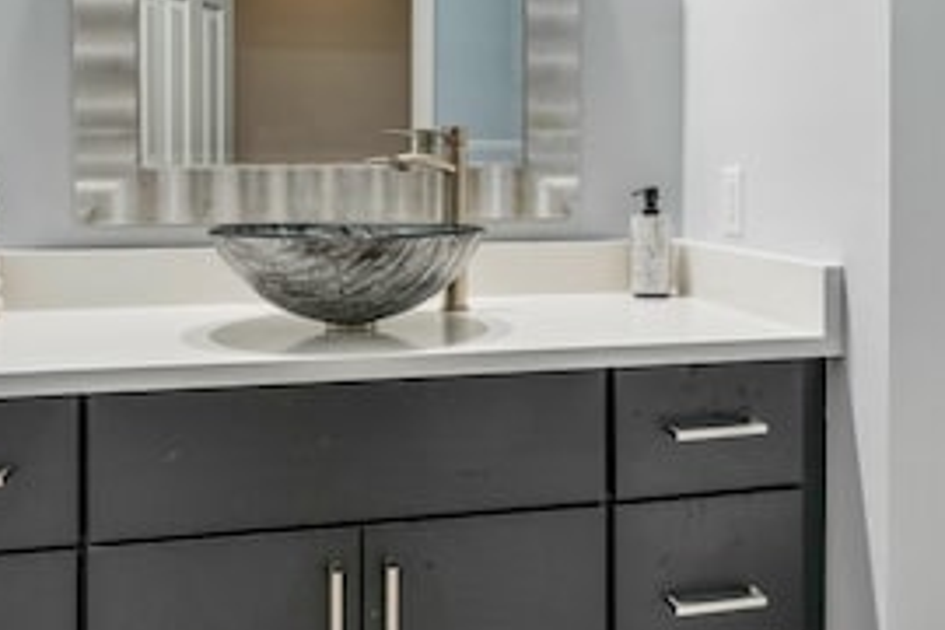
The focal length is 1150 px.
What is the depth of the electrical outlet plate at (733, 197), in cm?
197.9
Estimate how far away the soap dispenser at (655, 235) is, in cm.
205.3
